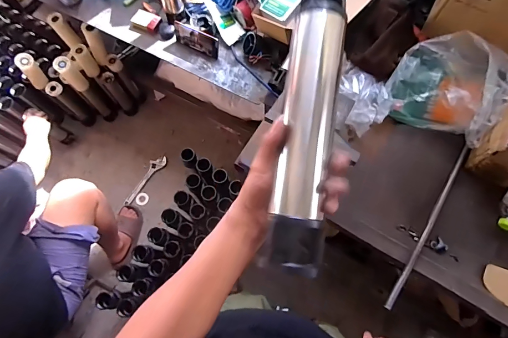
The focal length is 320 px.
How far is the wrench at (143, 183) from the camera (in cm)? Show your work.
Opposite edges: (165, 156), (123, 204)
Actual span across the line of sight ≈ 31.1 cm
Apparent span = sqrt((165 - 123)^2 + (204 - 156)^2) = 64 px
Depth = focal length * actual span / apparent span = 320 * 31.1 / 64 = 155.5 cm
